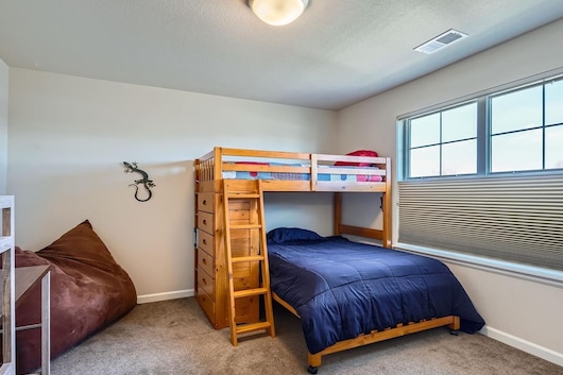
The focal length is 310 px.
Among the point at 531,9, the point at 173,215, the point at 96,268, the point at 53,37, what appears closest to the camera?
the point at 531,9

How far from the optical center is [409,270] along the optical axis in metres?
2.64

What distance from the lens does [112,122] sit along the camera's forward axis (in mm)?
3496

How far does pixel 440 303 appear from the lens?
2635 mm

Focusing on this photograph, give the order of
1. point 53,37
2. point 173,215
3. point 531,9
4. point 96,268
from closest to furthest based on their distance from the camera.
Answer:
point 531,9 → point 53,37 → point 96,268 → point 173,215

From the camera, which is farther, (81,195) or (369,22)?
(81,195)

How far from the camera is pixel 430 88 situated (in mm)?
3259

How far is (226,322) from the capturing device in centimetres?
289

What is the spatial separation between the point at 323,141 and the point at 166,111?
223 centimetres

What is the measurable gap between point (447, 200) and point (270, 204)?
2.11 meters

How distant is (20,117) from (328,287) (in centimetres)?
341

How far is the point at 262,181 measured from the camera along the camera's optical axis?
3.05m

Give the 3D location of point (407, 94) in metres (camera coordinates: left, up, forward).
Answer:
(-1.42, 1.05, 3.53)

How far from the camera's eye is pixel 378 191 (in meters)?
3.64

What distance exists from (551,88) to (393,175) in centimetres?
163

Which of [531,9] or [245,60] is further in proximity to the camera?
[245,60]

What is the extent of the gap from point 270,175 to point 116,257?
6.38 feet

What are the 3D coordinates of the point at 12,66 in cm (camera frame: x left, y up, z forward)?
(266, 120, 312)

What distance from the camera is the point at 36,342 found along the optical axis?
213 cm

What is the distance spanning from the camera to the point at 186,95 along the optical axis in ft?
12.5

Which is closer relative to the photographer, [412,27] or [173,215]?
[412,27]

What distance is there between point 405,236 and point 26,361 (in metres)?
3.47

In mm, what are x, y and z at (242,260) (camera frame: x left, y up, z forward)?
(340, -643, 2763)
